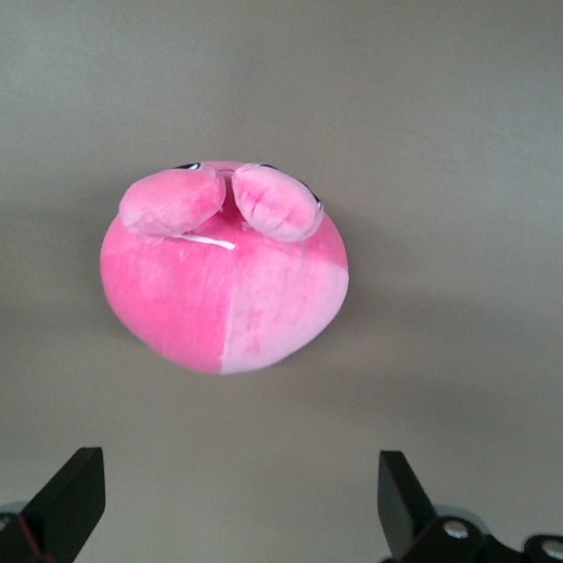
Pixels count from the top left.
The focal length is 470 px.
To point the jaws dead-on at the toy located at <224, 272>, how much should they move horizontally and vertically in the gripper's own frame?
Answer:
It's 21 millimeters left and 57 millimeters up.
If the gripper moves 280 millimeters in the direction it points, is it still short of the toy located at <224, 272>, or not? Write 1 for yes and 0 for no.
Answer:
0
